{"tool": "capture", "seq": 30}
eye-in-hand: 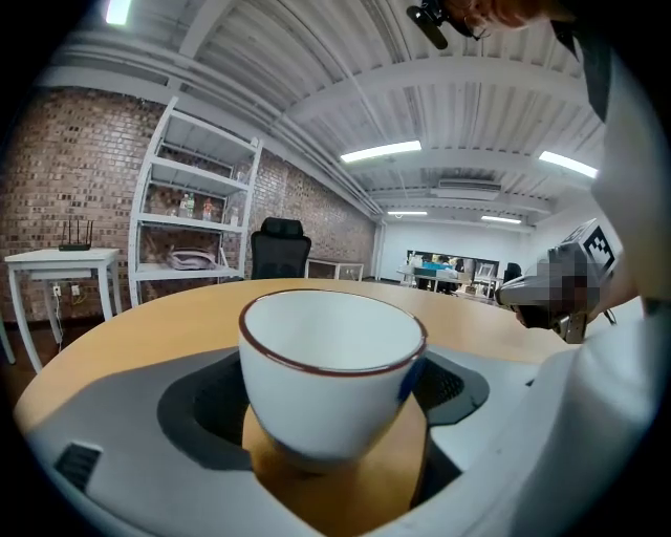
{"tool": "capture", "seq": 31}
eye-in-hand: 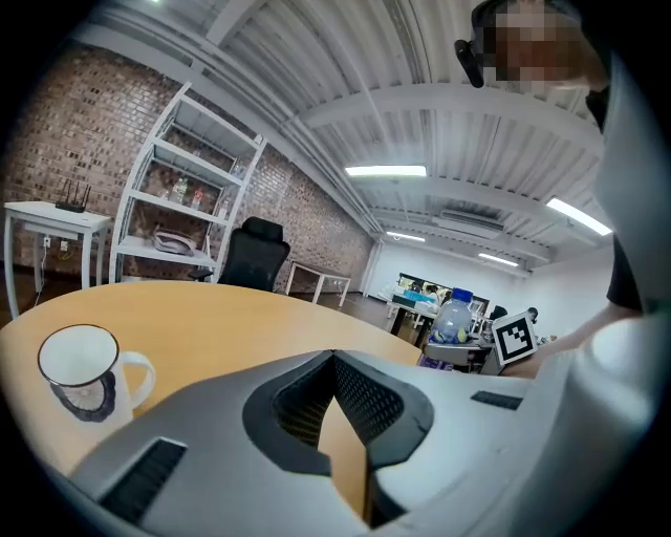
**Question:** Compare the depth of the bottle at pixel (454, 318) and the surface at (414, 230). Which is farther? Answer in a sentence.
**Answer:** Between the surface at (414, 230) and the bottle at pixel (454, 318), the one that lies farther from the camera is the surface at (414, 230).

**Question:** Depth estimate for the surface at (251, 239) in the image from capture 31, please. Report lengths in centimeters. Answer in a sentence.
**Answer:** The distance between the lens and the surface at (251, 239) in the image from capture 31 is 118 centimeters.

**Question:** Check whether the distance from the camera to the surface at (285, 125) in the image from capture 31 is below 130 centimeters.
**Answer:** no

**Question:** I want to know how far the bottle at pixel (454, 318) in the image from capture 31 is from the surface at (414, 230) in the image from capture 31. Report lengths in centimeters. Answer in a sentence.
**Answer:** The real-world distance between the bottle at pixel (454, 318) in the image from capture 31 and the surface at (414, 230) in the image from capture 31 is approximately 521 centimeters.

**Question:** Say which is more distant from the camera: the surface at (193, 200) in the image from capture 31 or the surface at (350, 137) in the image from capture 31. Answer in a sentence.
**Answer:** Between the surface at (193, 200) in the image from capture 31 and the surface at (350, 137) in the image from capture 31, the more distant from the lens is the surface at (350, 137) in the image from capture 31.

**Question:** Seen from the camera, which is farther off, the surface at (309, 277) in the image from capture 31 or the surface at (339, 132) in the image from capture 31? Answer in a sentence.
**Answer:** Looking at the surface at (309, 277) in the image from capture 31 and the surface at (339, 132) in the image from capture 31, the one further back is the surface at (309, 277) in the image from capture 31.

